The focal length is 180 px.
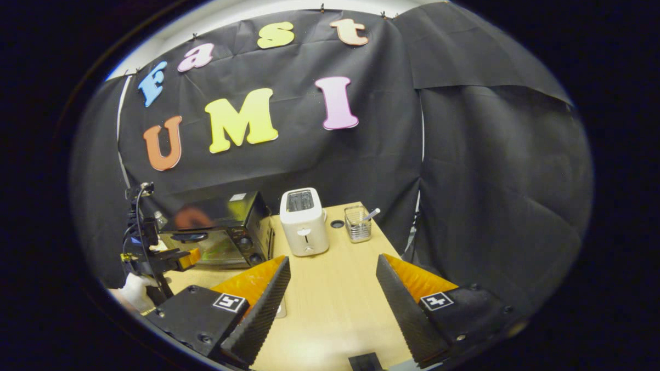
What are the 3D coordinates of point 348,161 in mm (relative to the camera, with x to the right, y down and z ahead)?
(86, -130, 826)

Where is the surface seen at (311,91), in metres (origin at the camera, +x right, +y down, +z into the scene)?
(-0.082, -0.490, 0.701)

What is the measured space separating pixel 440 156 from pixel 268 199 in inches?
34.68

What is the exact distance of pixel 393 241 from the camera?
1042 mm

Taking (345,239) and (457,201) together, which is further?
(457,201)

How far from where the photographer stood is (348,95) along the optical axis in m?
0.717

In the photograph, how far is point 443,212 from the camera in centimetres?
77.2

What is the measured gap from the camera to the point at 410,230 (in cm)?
103.7

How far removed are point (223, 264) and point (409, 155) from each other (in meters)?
0.984

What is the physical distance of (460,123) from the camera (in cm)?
55.4

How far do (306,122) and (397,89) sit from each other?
0.513 metres

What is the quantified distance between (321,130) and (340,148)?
0.130m

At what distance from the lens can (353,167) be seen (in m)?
0.839

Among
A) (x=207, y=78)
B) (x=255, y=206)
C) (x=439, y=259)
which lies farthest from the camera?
(x=439, y=259)

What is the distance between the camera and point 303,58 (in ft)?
2.080

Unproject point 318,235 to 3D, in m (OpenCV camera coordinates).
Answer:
(-0.030, 0.152, 0.448)

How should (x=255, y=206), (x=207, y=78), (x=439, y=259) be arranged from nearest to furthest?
(x=255, y=206) → (x=207, y=78) → (x=439, y=259)

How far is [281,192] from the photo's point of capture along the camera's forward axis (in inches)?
32.26

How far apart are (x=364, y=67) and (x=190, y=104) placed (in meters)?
0.913

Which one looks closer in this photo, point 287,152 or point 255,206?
point 255,206

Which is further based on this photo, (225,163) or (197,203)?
(225,163)

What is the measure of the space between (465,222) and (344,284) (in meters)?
0.655

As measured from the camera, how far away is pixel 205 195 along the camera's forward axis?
751 mm
